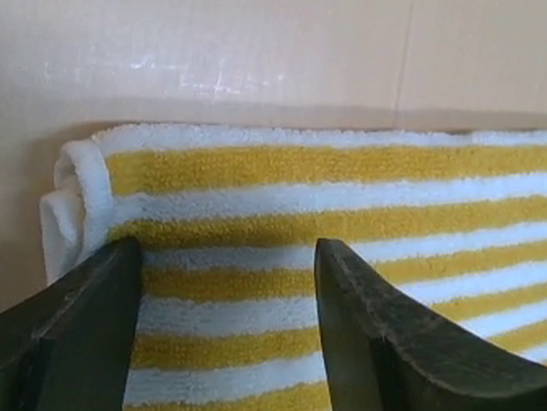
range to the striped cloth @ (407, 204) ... 19.1 cm
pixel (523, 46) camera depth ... 22.6 cm
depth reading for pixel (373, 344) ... 8.4 cm
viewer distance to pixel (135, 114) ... 14.3 cm
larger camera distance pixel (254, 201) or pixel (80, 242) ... pixel (254, 201)
